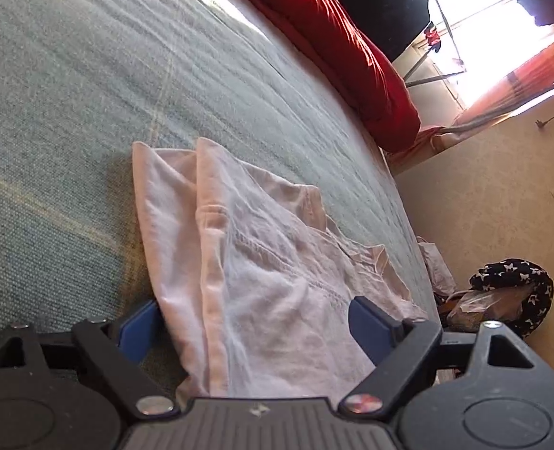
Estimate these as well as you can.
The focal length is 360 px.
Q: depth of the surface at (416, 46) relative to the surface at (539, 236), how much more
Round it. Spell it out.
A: one hundred one centimetres
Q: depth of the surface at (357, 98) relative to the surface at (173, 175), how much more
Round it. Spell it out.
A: seventy-three centimetres
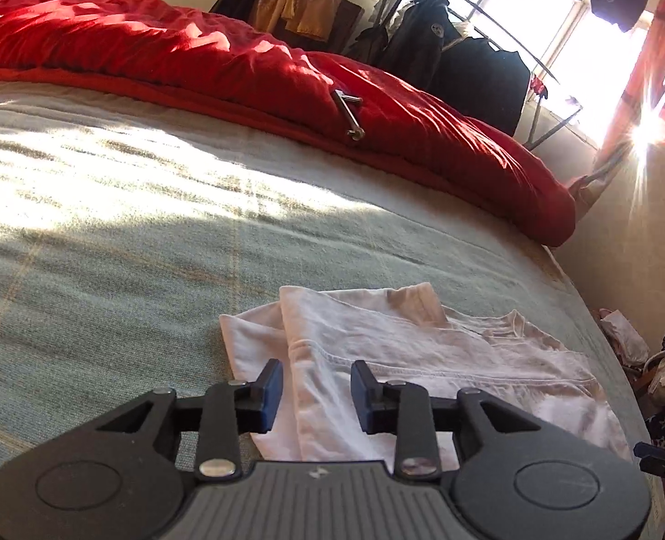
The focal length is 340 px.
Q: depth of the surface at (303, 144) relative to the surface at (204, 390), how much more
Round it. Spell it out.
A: thirty-four centimetres
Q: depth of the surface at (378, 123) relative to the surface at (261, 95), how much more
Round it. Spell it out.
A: eight centimetres
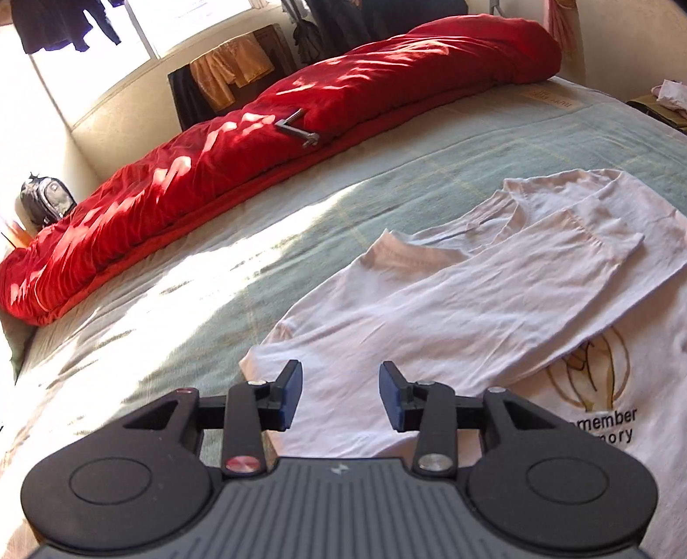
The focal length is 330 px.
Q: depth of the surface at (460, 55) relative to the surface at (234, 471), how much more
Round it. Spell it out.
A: fifty-one centimetres
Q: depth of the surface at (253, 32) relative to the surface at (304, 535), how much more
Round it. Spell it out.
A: one hundred nineteen centimetres
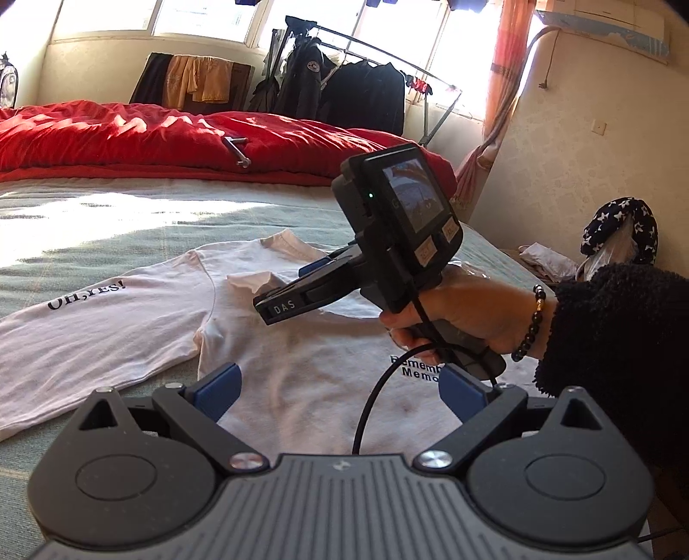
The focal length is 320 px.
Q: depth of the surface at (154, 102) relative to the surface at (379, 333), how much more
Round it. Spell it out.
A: ninety-one centimetres
